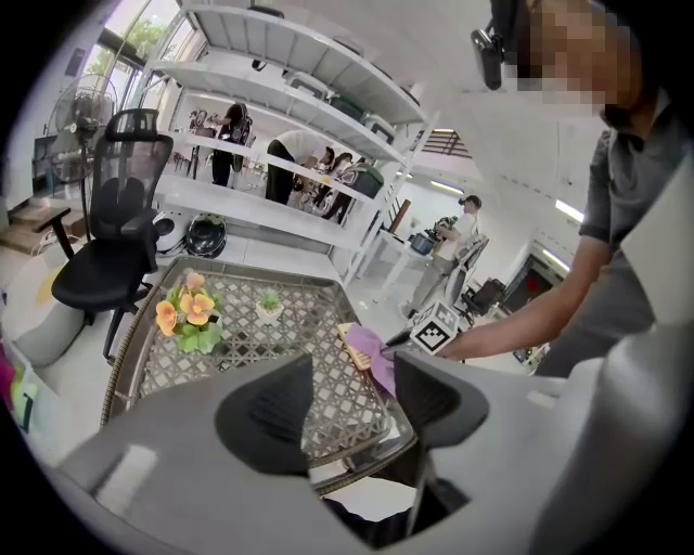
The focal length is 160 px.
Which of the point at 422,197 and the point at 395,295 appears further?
the point at 422,197

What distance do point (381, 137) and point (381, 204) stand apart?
22.57 inches

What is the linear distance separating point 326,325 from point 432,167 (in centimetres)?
513.3

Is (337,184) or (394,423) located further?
(337,184)

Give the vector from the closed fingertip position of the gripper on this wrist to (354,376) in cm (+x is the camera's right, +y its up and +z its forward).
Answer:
(0.5, -20.9, 27.5)

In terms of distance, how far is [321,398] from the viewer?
30.5 cm

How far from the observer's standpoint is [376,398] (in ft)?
1.159

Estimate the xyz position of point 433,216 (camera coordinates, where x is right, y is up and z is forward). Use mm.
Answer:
(2663, 1901, 4663)

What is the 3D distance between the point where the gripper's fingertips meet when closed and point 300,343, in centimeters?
34.8

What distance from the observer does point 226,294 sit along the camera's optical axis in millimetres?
409

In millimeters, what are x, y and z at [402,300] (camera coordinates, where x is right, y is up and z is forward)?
(818, -377, 2397)

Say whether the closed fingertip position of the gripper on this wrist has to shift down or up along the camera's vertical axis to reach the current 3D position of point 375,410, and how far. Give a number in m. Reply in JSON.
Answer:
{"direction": "down", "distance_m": 0.270}

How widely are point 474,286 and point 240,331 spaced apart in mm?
4717

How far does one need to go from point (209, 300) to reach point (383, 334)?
1555 mm

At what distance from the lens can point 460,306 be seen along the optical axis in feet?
10.639

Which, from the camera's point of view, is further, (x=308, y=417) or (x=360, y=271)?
(x=360, y=271)

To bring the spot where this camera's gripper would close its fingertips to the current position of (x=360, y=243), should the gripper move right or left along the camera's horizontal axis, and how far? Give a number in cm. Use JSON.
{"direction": "right", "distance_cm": 10.7}

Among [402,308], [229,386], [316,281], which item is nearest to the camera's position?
[229,386]

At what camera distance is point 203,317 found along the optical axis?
208 mm

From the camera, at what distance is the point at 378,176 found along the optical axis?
1.219 m

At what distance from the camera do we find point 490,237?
3.452 meters

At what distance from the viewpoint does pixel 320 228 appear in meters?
1.425

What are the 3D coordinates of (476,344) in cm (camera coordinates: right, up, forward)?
(25.6, -13.7, 26.5)

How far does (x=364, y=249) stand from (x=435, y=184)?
16.098 feet

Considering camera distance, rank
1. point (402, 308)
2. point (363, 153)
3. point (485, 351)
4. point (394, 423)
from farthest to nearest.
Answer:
point (402, 308)
point (363, 153)
point (394, 423)
point (485, 351)

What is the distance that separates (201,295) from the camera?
0.221 m

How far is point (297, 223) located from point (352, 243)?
534 millimetres
